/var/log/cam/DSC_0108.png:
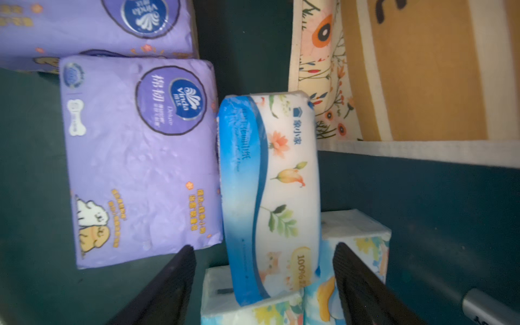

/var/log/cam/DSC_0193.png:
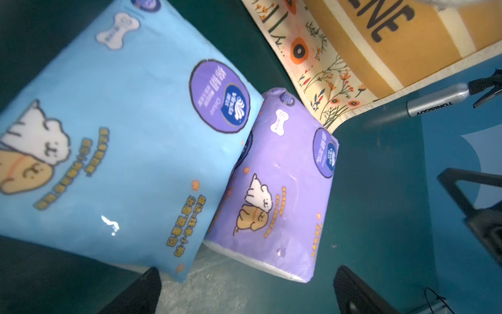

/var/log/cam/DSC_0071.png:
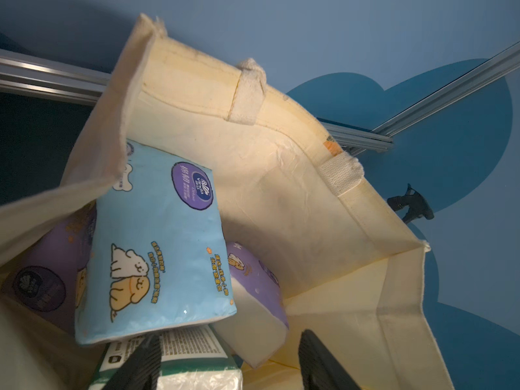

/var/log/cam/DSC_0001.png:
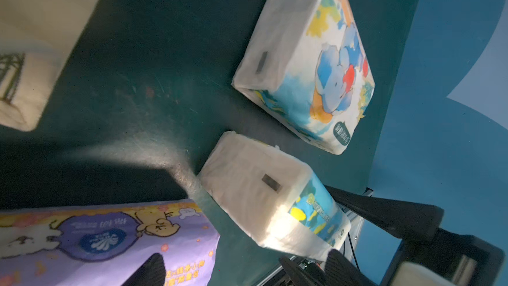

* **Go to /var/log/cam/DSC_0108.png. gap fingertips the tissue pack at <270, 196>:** 4 centimeters
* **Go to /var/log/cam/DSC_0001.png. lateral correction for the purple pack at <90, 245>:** left
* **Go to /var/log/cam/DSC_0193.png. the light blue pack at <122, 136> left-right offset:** left 6 centimeters
